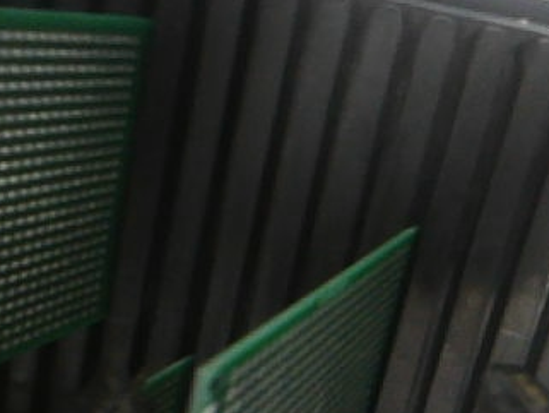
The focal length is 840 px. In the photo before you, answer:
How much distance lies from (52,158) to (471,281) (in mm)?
77

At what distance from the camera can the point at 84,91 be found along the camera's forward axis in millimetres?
146

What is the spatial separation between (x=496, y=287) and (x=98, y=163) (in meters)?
0.076

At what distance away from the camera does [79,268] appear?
0.159 m

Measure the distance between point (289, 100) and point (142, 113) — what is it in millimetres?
28

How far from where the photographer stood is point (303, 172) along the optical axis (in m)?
0.154

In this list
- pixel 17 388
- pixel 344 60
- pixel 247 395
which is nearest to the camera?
pixel 247 395

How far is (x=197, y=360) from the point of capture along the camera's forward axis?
0.547ft

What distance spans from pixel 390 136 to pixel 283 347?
0.182 feet

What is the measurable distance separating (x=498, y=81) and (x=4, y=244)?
3.48 inches

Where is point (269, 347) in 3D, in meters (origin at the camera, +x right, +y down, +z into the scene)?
(-0.001, 0.018, 0.107)

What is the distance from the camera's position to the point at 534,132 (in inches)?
5.82

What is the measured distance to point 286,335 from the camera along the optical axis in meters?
0.110

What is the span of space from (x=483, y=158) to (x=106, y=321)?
80mm

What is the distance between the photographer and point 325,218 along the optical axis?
0.156 metres

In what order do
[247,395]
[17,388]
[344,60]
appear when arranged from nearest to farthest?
[247,395], [344,60], [17,388]

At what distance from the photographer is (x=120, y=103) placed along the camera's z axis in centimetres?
15.5

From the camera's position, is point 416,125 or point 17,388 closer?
point 416,125

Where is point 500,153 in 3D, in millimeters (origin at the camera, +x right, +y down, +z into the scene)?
(40, -9, 150)

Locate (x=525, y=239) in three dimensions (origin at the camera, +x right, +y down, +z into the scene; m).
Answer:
(0.045, 0.006, 0.151)

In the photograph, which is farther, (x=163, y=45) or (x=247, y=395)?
(x=163, y=45)

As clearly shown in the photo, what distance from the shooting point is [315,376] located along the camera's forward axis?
12.7 centimetres

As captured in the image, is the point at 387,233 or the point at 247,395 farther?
the point at 387,233
